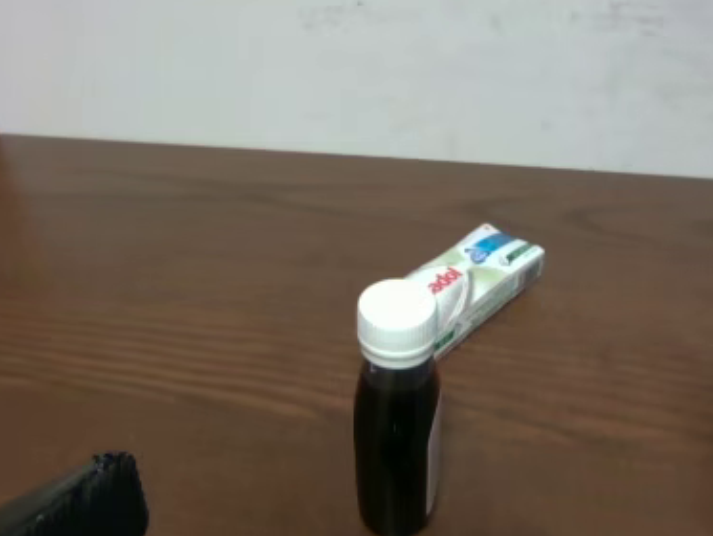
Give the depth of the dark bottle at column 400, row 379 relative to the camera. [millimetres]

~234 mm

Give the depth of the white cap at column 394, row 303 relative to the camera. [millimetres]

~231 mm

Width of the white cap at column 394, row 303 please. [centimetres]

~2.9 cm

